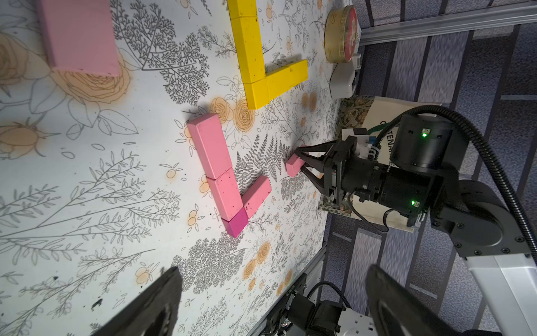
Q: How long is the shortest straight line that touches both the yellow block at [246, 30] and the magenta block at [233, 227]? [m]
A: 0.150 metres.
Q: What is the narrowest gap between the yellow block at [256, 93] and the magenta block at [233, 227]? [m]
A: 0.125 metres.
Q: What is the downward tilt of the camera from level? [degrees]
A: 34°.
